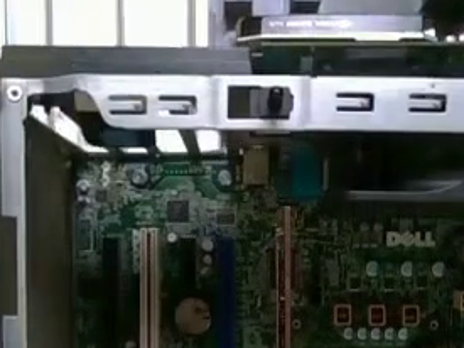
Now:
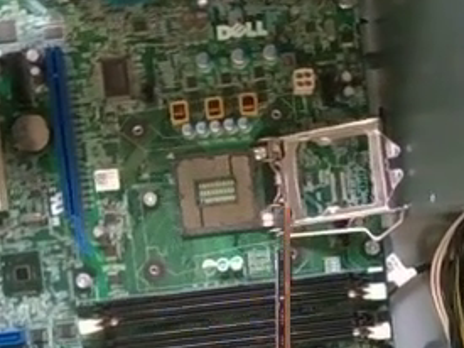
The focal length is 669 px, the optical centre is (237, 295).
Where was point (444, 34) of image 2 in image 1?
out of view
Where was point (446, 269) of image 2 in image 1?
out of view
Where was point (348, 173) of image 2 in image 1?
out of view
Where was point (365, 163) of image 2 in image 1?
out of view
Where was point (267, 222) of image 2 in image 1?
out of view
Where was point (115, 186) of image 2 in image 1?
out of view
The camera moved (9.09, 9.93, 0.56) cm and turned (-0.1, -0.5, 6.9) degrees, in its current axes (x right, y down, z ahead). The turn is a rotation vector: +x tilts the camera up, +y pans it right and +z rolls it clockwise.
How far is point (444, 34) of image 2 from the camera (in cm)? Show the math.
In image 1: out of view, so can't triangulate
Estimated depth ≈ 25.3 cm
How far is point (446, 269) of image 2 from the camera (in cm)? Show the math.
In image 1: out of view, so can't triangulate
Estimated depth ≈ 35.9 cm
